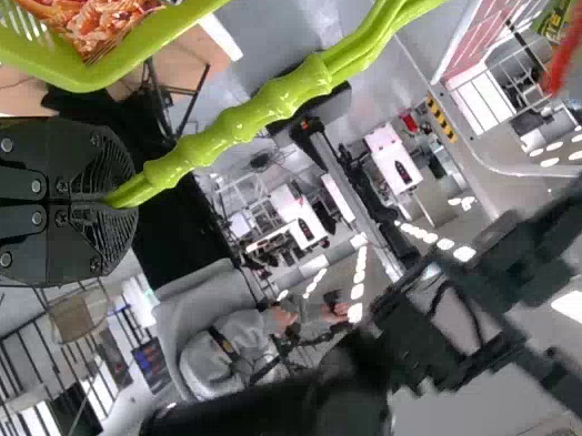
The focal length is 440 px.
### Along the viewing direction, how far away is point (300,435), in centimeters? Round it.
Looks like 35 centimeters.

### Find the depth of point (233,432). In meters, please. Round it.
0.36 meters.

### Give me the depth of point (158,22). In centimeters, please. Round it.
Roughly 34 centimeters from the viewpoint.

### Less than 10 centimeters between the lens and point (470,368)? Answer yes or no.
No

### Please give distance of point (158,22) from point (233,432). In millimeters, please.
~337 millimeters

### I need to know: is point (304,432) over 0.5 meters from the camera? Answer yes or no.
No

